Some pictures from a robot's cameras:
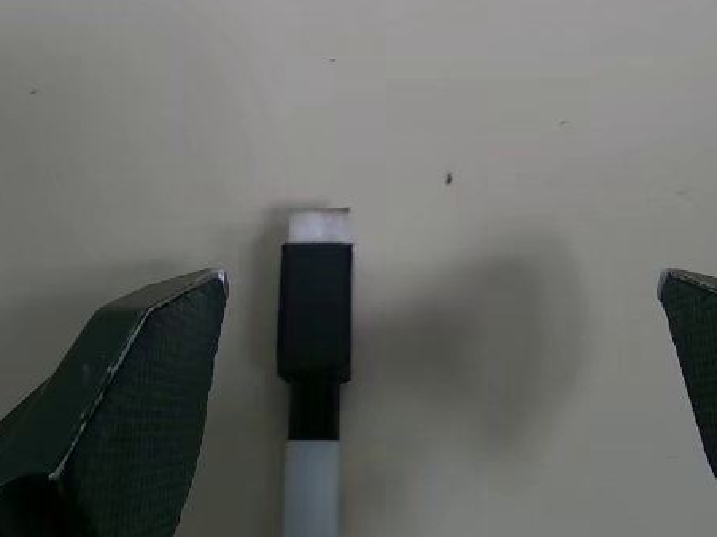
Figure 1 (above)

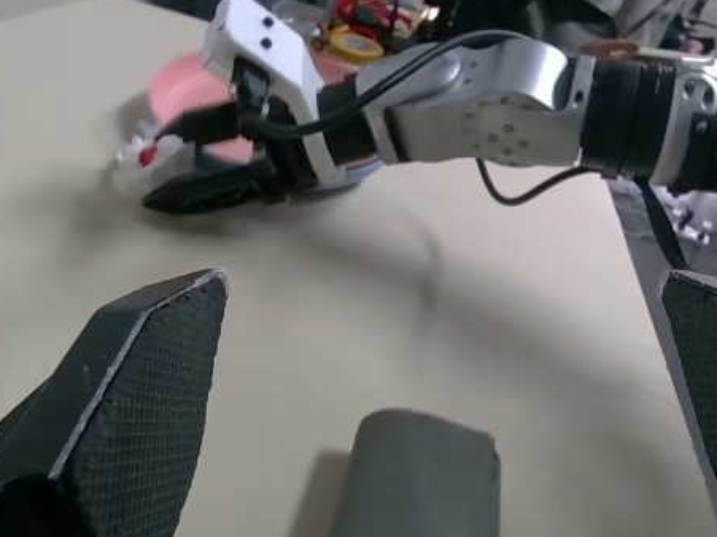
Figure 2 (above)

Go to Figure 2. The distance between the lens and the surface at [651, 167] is 31.5 centimeters.
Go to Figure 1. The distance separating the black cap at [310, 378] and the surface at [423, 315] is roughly 2.5 centimeters.
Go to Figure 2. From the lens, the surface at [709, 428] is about 8.7 centimeters away.
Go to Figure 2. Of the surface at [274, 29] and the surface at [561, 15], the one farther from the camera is the surface at [561, 15].
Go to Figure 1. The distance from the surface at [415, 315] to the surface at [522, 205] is 3.2 centimeters.
